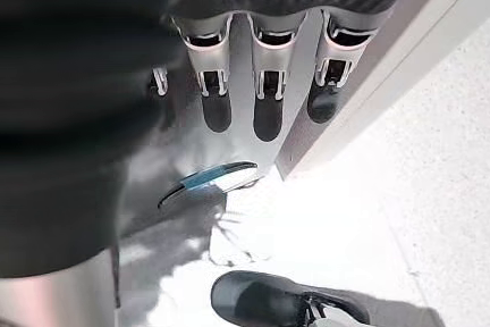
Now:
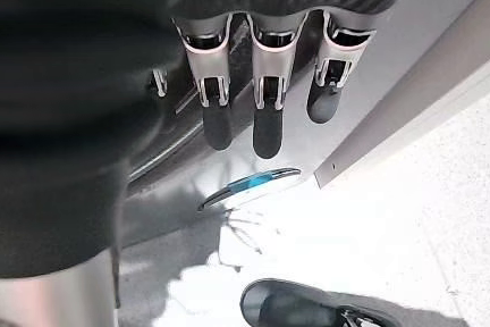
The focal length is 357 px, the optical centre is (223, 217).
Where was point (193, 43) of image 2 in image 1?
on the gripper
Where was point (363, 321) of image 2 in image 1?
[326, 306]
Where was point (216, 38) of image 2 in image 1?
on the gripper
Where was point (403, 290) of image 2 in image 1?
[367, 274]
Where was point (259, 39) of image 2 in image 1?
on the gripper
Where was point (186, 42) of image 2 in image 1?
on the gripper
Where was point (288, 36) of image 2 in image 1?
on the gripper
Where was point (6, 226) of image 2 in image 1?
on the gripper
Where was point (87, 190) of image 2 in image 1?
on the gripper
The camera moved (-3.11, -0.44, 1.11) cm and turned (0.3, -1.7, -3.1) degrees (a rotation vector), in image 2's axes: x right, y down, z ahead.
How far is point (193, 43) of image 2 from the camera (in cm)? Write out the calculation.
In image 1: it moves with the camera, so can't triangulate
Estimated depth ≈ 12.2 cm
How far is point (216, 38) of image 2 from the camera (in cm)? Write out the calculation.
In image 1: it moves with the camera, so can't triangulate
Estimated depth ≈ 11.9 cm
